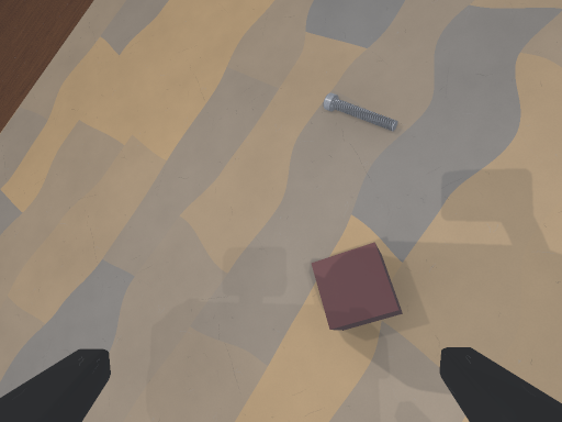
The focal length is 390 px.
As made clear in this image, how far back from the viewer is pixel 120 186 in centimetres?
33.9

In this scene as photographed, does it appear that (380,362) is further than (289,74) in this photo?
No

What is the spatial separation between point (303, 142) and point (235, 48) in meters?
0.12

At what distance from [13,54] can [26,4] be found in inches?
12.04

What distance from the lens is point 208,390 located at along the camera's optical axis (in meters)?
0.26

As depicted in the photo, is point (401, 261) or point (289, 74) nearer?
point (401, 261)

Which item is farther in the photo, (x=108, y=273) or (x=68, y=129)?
(x=68, y=129)

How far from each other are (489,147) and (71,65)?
0.41 meters

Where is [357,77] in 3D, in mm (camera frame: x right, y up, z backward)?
(57, 100, -290)

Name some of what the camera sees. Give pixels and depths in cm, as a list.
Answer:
- block [356,288]: 20.9 cm
- bolt [358,112]: 27.1 cm

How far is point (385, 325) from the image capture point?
233 mm

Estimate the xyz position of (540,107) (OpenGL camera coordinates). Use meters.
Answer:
(0.161, 0.064, -0.240)

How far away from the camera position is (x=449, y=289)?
22.7 cm

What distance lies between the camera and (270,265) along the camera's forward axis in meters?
0.27

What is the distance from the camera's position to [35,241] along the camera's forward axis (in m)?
0.35

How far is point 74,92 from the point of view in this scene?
0.40 m

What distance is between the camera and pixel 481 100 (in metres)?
0.25

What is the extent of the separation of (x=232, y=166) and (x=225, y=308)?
0.11 metres
